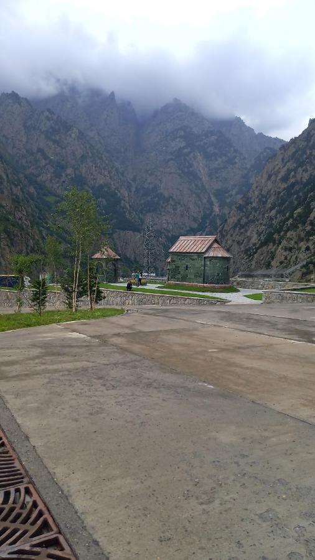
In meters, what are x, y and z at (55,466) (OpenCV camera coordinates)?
(-1.16, 2.11, 4.34)

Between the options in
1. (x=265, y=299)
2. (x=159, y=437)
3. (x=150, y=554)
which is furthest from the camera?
(x=265, y=299)

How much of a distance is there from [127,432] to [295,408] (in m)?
2.87

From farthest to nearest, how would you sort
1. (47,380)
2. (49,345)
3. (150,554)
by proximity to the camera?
(49,345), (47,380), (150,554)

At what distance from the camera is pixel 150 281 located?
66.8 meters

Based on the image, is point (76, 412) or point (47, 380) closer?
point (76, 412)

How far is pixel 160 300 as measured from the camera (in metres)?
38.0

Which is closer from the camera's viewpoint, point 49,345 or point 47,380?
point 47,380

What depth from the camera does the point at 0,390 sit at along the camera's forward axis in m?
7.07

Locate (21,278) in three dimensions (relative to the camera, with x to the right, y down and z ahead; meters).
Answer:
(-10.81, -0.12, 30.47)

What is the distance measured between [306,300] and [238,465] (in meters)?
26.9

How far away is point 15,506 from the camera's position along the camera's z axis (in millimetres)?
3691

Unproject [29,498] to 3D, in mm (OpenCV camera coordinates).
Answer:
(-1269, 2170, 3803)

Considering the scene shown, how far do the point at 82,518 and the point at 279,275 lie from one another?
244 ft

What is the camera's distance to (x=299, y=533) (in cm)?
325

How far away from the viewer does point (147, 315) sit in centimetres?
2053

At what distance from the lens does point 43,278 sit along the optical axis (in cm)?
3158

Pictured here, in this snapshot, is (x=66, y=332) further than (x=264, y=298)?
No

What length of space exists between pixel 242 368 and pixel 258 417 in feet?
10.2

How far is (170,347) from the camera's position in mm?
11352

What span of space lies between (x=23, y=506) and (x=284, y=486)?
103 inches

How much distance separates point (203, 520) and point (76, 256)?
26425 millimetres

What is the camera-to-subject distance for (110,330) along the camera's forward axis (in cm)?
1450
